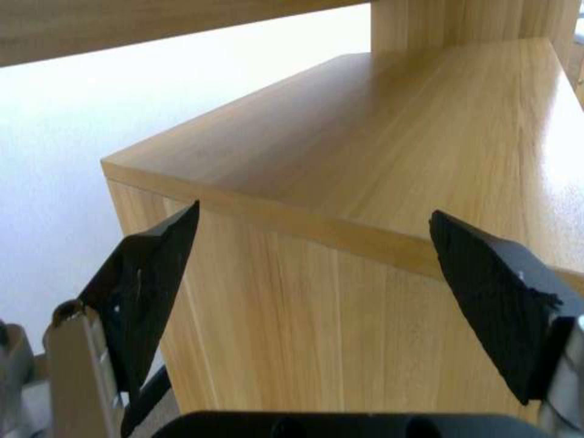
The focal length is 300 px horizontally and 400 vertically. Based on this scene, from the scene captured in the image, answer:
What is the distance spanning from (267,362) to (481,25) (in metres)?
0.675

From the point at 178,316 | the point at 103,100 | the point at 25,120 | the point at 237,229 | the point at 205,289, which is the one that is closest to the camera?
the point at 237,229

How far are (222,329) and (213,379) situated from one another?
0.258 feet

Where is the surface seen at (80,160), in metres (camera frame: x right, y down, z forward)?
(-0.363, -0.077, 0.506)

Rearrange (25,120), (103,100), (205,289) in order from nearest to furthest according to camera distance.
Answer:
(205,289)
(25,120)
(103,100)

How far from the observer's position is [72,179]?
0.503 m

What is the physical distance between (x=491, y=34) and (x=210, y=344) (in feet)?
2.297

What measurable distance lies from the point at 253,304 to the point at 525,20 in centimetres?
68.2

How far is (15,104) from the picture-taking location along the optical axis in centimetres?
43.6

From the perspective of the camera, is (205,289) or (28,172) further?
(28,172)

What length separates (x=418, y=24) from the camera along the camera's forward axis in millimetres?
677

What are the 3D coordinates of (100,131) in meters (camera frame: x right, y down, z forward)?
(-0.338, -0.119, 0.522)

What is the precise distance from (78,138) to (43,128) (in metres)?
0.047

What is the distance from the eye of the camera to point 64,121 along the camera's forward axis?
1.581ft

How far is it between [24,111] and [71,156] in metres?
0.075

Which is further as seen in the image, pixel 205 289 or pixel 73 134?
pixel 73 134

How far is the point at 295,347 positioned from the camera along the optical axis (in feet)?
0.772

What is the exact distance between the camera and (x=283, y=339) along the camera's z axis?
24.1 cm

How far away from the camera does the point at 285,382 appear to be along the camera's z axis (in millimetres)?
262

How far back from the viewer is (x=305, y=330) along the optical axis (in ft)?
0.726

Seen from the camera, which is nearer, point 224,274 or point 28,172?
point 224,274

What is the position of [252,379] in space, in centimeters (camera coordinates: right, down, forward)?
(-3.8, 11.8, 29.1)

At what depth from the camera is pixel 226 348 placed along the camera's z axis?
298 mm
